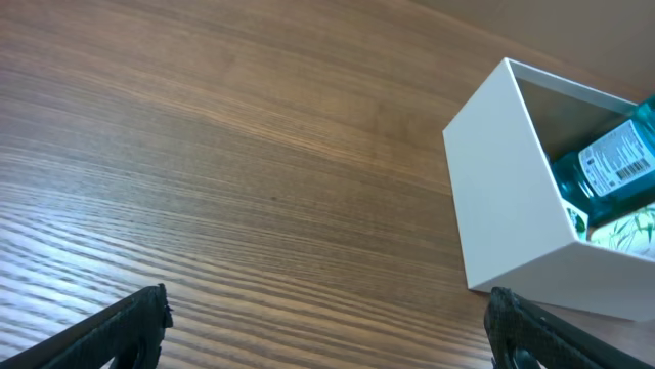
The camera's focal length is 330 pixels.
**Exercise: find the lateral displacement from the fingertips to the blue mouthwash bottle.
(A) right: 28 cm
(B) left: 28 cm**
(A)

**What's the distance from my viewpoint to the blue mouthwash bottle?
(A) 33 cm
(B) 19 cm**
(A)

